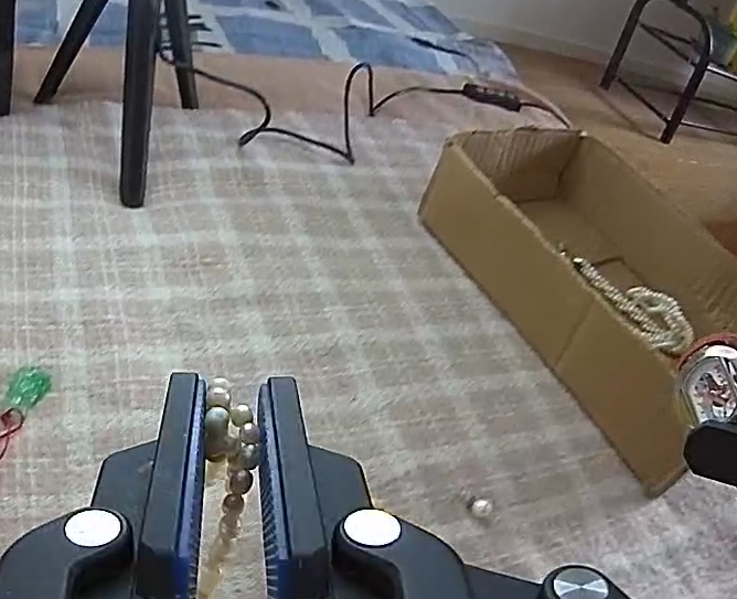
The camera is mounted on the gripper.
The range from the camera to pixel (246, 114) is 0.503 m.
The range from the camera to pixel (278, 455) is 0.096 m.
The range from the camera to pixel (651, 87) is 2.129 m.
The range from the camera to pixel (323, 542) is 0.078 m.
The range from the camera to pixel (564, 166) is 0.535 m.
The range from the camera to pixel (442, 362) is 0.370 m.
